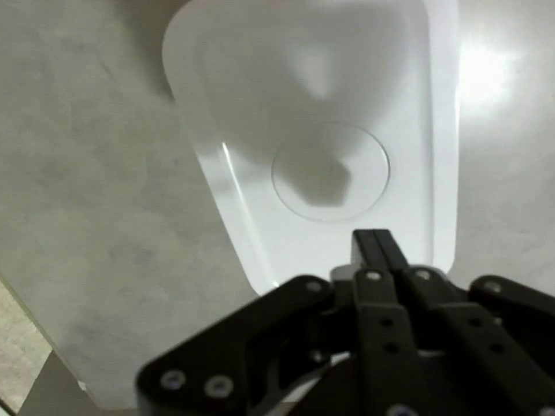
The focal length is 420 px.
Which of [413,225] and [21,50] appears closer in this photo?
[413,225]

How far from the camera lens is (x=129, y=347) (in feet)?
1.819

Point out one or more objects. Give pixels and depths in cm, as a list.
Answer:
- lid (235, 115): 17.0 cm
- button (365, 179): 17.9 cm

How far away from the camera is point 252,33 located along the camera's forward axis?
0.499 feet

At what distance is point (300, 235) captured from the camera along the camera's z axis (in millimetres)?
203

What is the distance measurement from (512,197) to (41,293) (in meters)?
0.509

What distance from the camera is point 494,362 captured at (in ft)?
0.269

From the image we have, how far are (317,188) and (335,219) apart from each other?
0.019m

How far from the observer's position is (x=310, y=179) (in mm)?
183

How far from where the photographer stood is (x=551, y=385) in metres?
0.073

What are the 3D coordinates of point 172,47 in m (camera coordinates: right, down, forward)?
(-0.038, -0.059, 0.157)

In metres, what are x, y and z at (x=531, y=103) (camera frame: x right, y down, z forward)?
(0.196, -0.081, 0.318)

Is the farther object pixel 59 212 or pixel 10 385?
pixel 10 385

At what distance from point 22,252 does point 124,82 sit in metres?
0.240

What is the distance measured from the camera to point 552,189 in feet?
1.196

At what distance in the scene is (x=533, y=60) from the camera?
299 millimetres

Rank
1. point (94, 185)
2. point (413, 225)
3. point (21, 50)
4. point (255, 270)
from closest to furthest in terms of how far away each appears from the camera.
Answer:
point (413, 225), point (255, 270), point (21, 50), point (94, 185)

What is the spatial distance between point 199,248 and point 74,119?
0.164m
